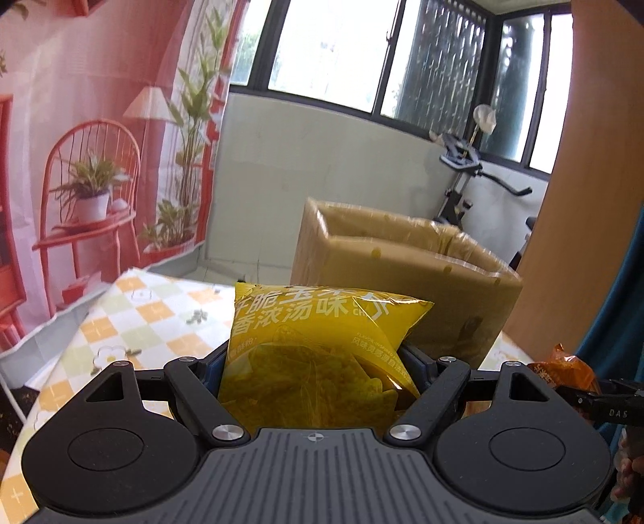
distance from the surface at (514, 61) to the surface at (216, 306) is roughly 2.35m
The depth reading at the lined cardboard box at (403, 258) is 0.31m.
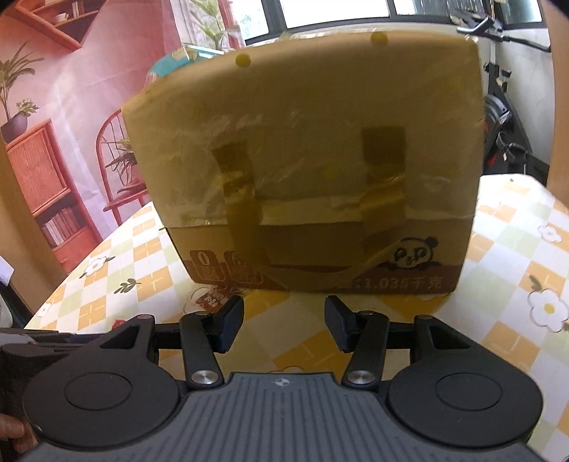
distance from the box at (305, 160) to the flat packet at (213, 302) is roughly 0.18m
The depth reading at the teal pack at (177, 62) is 0.16m.
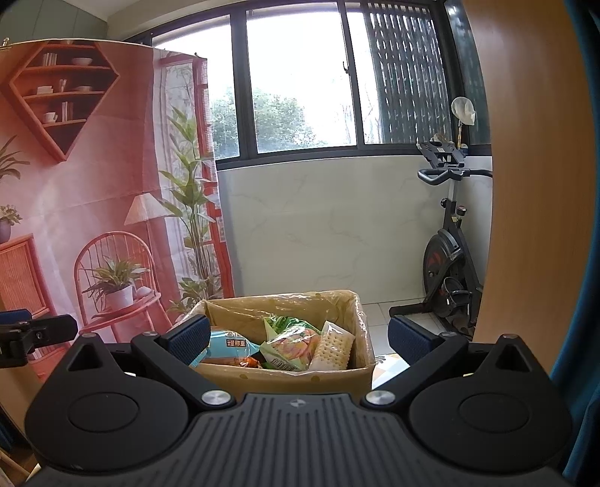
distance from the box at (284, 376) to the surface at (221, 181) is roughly 1.58m
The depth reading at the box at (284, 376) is 0.31m.
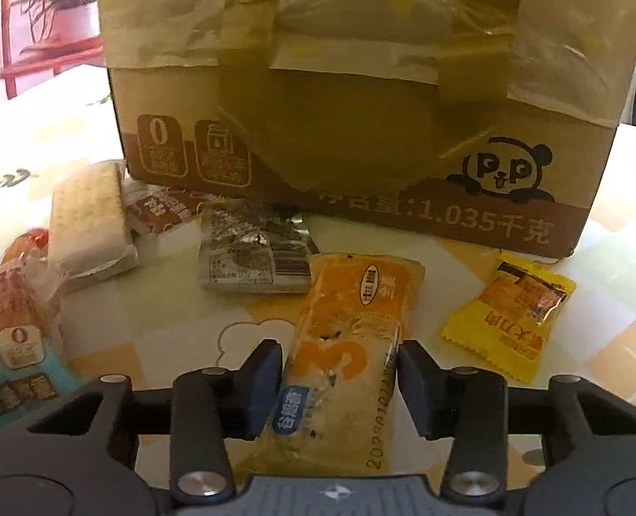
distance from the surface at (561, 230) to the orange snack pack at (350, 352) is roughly 0.17m
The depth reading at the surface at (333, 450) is 0.11m.
